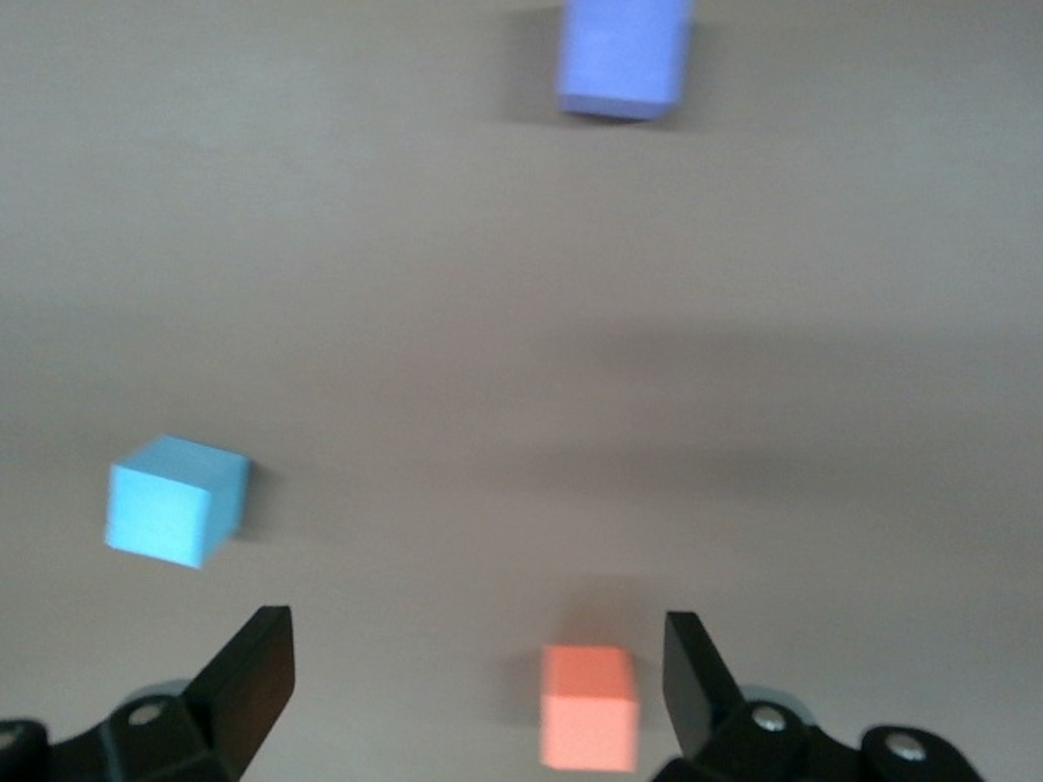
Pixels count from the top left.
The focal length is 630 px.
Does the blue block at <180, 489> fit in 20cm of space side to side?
yes
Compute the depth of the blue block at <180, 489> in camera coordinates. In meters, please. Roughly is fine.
~0.41m
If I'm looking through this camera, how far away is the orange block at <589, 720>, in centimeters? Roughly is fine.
~45cm
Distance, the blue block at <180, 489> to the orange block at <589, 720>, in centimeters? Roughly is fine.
~32cm
